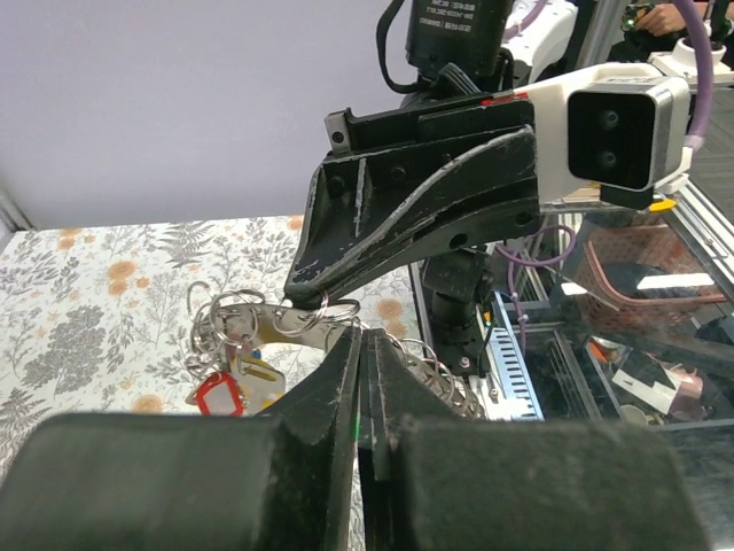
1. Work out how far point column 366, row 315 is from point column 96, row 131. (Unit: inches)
~21.6 in
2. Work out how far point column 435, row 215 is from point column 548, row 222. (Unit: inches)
~27.8 in
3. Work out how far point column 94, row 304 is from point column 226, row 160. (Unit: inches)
~12.8 in
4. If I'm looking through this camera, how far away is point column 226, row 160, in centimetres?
~79.7 cm
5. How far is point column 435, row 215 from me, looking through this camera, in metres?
~0.190 m
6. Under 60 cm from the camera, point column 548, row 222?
no
